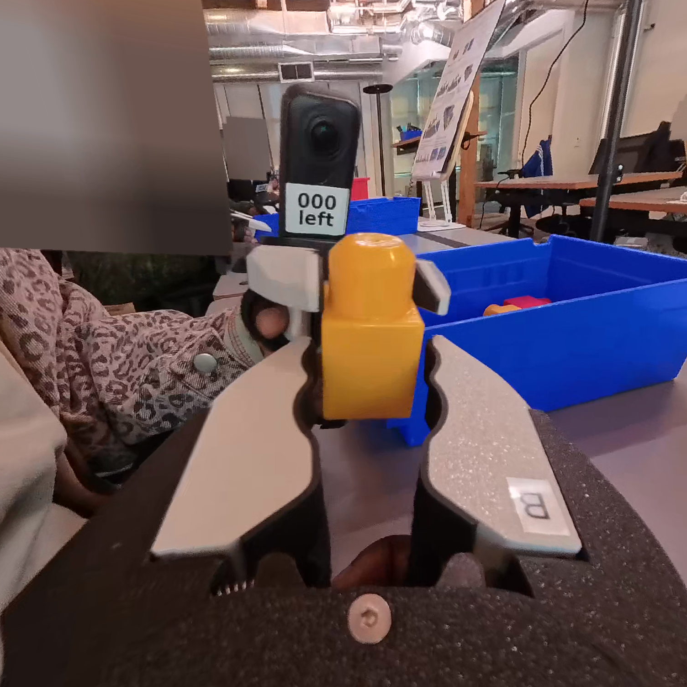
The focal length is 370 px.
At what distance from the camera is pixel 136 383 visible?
1.013 feet

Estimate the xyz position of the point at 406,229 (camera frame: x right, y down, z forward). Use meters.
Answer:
(0.170, -0.287, 0.952)

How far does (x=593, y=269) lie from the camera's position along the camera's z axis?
39.1 centimetres

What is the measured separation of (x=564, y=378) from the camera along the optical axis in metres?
0.27

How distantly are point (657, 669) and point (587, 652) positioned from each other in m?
0.01

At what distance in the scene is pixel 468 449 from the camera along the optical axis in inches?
3.06

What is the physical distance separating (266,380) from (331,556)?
0.15 meters

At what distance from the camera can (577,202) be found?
2.15 m

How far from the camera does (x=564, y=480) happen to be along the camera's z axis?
0.07 metres

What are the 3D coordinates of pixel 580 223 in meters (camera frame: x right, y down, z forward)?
(1.460, -0.723, 2.160)

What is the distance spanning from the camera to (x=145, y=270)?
3.232 feet

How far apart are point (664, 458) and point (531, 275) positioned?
280 millimetres

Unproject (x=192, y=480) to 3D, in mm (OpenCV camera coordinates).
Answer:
(-29, 28, 75)

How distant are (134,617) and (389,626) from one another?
0.121 feet

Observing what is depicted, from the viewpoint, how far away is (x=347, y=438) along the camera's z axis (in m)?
0.30

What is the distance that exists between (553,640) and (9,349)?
0.34 meters

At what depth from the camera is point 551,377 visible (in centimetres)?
26.3
